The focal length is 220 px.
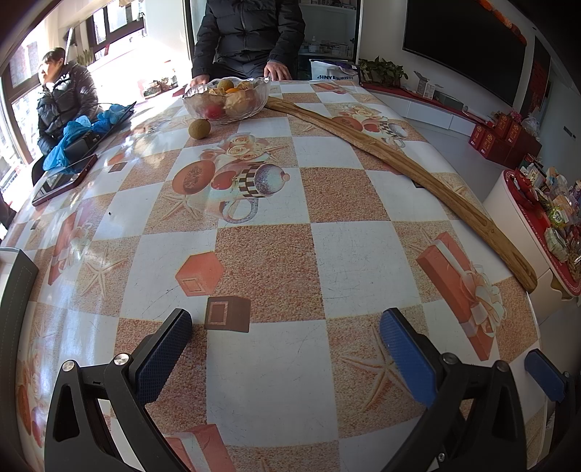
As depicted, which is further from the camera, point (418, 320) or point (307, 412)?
point (418, 320)

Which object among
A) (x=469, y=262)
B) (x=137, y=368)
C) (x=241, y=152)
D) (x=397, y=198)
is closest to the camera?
(x=137, y=368)

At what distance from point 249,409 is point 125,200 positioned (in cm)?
20.3

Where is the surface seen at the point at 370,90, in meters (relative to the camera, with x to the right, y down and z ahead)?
(0.667, -1.227, 1.332)

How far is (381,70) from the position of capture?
1313mm

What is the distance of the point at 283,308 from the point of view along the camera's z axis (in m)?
0.116

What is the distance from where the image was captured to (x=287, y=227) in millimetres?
149

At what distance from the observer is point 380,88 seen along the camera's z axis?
1.357 meters

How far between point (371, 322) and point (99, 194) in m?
0.284

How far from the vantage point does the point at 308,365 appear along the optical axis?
9.9cm

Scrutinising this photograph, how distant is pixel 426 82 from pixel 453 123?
1.678 feet

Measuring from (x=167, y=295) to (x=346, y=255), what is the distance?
11.4cm

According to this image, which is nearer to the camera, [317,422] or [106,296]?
[317,422]

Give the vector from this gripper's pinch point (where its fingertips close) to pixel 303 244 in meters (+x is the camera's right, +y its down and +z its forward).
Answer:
(0.012, -0.037, 0.011)

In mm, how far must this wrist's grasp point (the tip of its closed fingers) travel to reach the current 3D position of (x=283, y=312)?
15

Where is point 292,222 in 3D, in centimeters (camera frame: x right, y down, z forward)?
(0.5, -1.8, 15.2)

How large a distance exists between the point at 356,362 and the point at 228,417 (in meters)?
0.070

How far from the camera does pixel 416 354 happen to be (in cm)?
6.9

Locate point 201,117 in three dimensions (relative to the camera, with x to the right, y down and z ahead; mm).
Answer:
(-106, -166, 234)

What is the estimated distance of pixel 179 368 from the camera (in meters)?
0.095

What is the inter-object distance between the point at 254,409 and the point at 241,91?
11.74 inches

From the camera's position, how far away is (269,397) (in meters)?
0.089

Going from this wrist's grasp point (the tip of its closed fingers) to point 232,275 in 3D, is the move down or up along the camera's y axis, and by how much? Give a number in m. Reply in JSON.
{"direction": "up", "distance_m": 0.019}

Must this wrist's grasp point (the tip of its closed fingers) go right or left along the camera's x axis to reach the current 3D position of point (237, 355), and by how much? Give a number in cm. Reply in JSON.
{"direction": "left", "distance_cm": 2.4}

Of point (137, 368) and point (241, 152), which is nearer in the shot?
point (137, 368)

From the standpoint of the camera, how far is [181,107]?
0.324 meters

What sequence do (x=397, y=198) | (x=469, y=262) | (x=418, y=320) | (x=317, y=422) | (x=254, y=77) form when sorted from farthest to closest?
(x=254, y=77)
(x=397, y=198)
(x=469, y=262)
(x=418, y=320)
(x=317, y=422)
